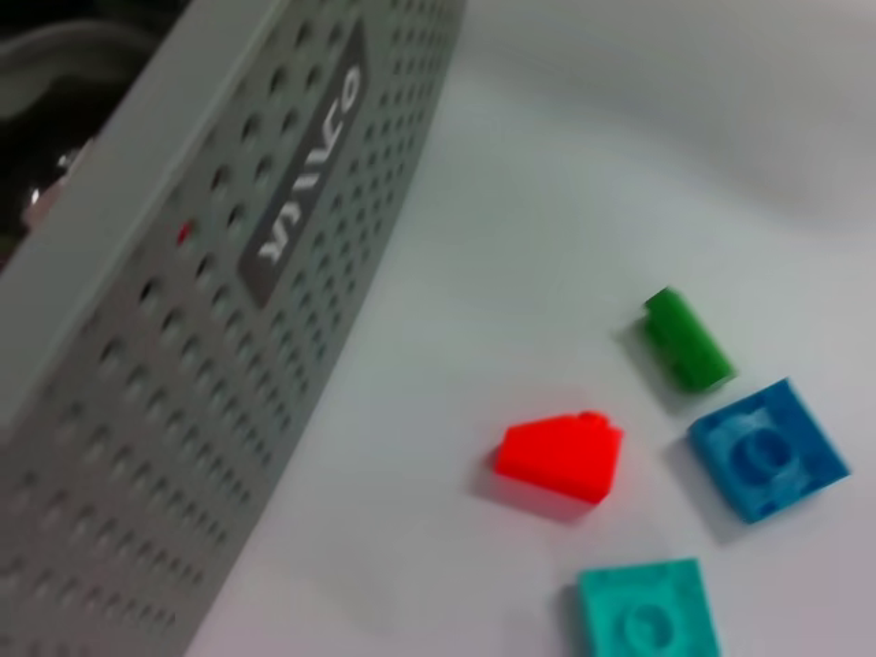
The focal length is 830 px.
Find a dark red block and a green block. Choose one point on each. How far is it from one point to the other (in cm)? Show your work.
Dark red block: pixel (564, 455), depth ~ 23.1 cm
Green block: pixel (639, 609), depth ~ 22.0 cm
Gap in the image plane ~ 4.2 cm
Depth gap = 23.1 - 22.0 = 1.1 cm
Straight-line distance = sqrt(gap in the image plane**2 + depth gap**2) = sqrt(4.2**2 + 1.1**2) = 4.3 cm
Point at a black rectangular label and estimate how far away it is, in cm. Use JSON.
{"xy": [268, 249], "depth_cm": 15.3}
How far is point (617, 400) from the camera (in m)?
0.25
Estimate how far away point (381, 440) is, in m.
0.24
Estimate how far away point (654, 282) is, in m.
0.27
